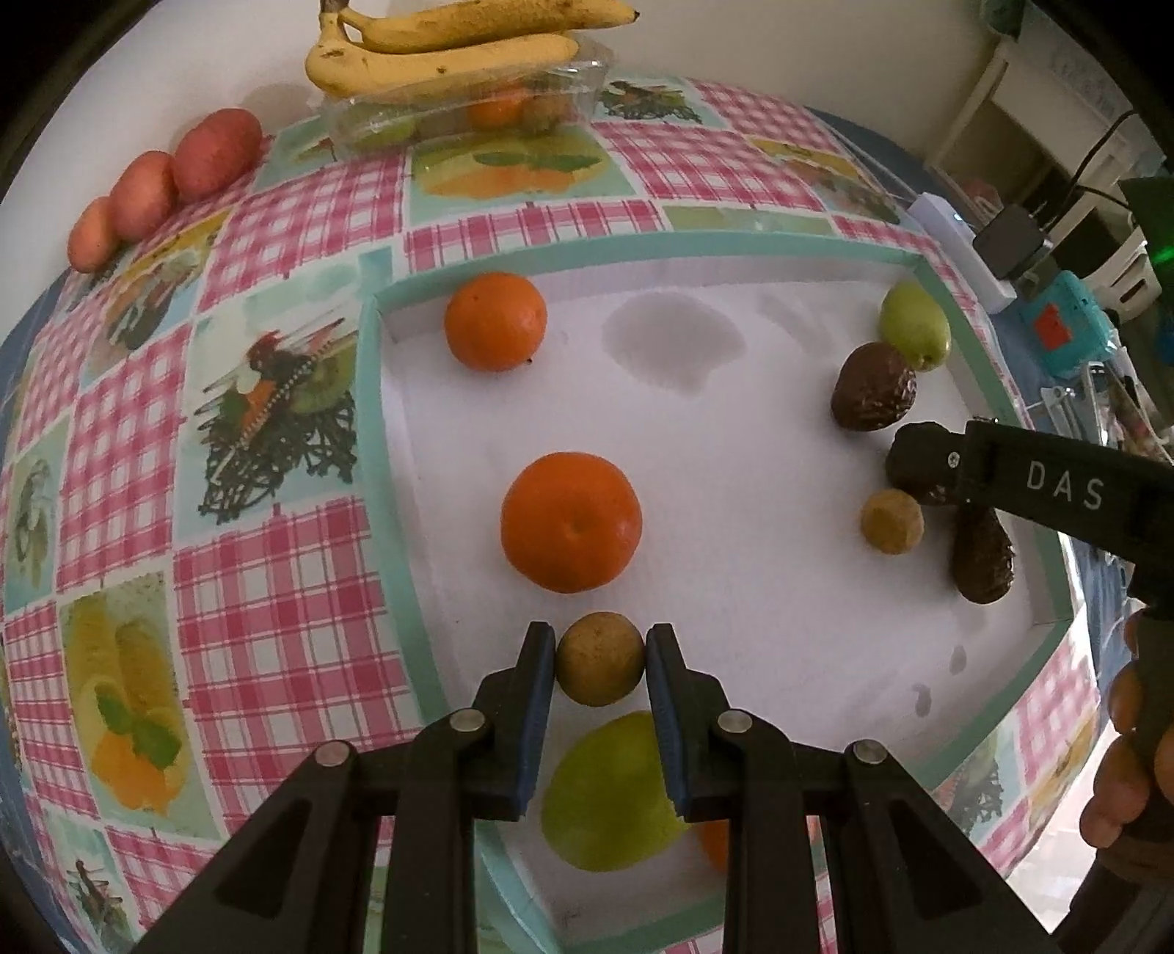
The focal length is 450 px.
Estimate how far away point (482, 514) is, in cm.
14.4
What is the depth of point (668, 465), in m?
0.154
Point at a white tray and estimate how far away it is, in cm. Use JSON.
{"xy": [770, 412], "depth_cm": 16.5}
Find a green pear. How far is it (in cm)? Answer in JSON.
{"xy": [612, 792], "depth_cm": 9.5}
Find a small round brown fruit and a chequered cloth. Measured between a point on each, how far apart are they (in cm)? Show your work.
Small round brown fruit: at (600, 658), depth ≈ 11.0 cm
Chequered cloth: at (279, 587), depth ≈ 12.9 cm
Gap in the image plane ≈ 11.3 cm
Depth gap = 12.9 − 11.0 = 1.9 cm
Distance = √(gap in the image plane² + depth gap²) = √(11.3² + 1.9²) = 11.5 cm
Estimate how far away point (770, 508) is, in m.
0.155
